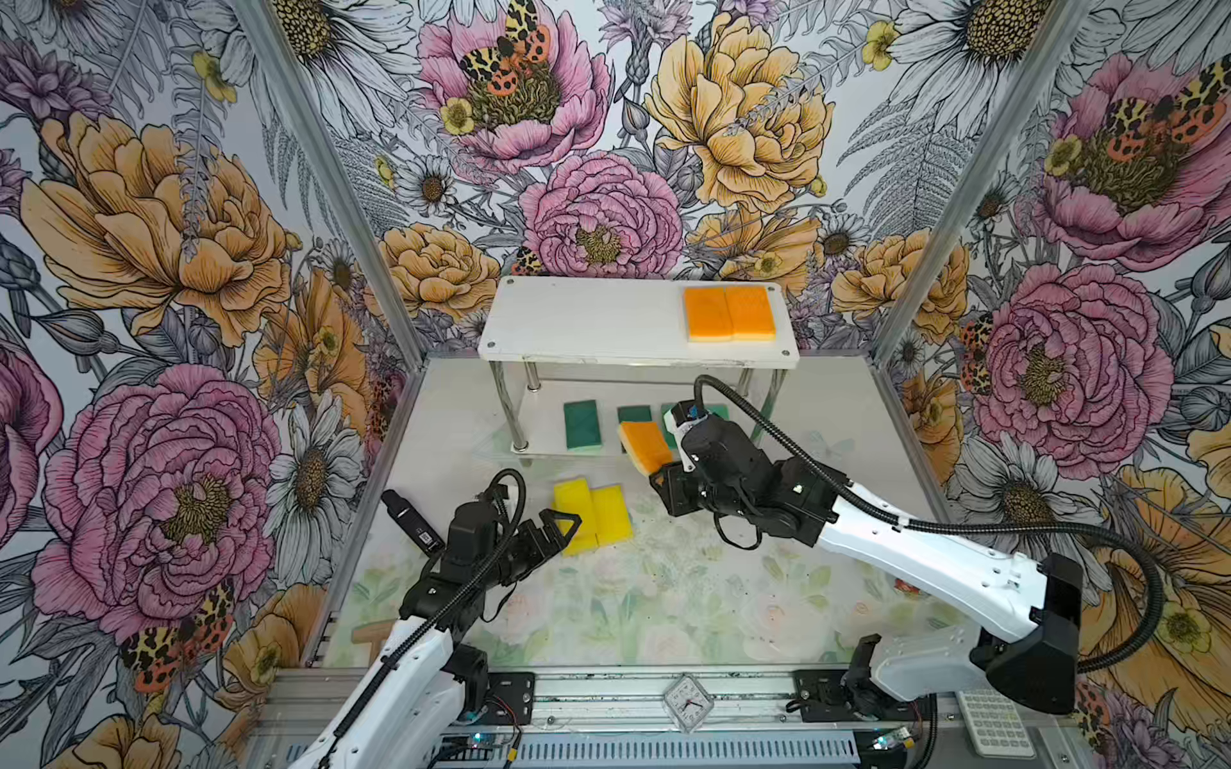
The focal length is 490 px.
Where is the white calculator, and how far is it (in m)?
(988, 723), 0.717 m
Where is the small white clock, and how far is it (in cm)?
(685, 701), 73.5 cm
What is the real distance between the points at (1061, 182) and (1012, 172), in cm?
11.6
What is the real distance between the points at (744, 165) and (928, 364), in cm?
61.7
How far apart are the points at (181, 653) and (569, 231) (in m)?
0.905
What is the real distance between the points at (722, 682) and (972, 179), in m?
1.014
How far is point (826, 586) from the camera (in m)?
0.864
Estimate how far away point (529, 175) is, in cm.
94.4
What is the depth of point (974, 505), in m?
0.951
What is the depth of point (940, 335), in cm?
105.8
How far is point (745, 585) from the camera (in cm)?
87.3
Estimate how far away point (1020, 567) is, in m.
0.431
